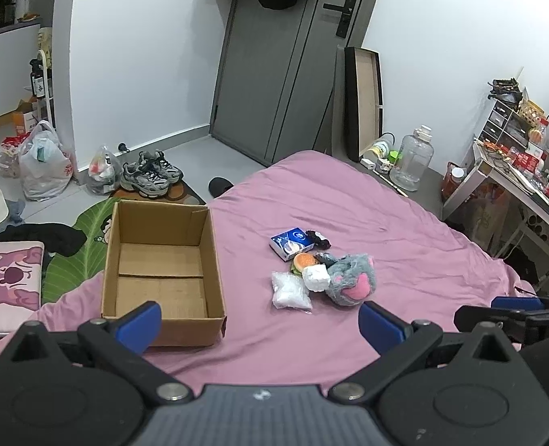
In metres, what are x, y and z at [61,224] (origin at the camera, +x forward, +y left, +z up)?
(0.999, 0.861, 0.002)

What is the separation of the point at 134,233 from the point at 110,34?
1.049 meters

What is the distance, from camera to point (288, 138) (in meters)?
1.600

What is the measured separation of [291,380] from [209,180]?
1257mm

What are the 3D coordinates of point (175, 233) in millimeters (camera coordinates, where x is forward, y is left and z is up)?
(493, 169, -17)

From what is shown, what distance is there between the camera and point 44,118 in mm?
1168

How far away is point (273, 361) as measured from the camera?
40.7 centimetres

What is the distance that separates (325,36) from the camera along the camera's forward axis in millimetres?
1211

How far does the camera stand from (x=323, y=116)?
4.661ft

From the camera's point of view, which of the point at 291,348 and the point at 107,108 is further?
the point at 107,108

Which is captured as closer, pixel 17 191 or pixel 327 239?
pixel 327 239

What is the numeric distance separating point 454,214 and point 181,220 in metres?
1.084

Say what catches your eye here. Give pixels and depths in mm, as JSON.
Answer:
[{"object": "pink cushion", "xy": [4, 286], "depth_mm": 647}, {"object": "blue packet", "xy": [291, 243], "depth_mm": 571}, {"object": "pink bed", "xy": [346, 213], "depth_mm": 714}, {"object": "burger toy", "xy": [304, 262], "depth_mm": 534}, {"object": "empty open cardboard box", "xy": [162, 274], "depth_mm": 461}]

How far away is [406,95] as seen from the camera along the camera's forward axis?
45.38 inches

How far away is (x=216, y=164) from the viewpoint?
164.1cm

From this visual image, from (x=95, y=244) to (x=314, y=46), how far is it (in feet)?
4.305

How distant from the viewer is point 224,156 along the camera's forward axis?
1.730 m

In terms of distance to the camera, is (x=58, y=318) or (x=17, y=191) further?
(x=17, y=191)
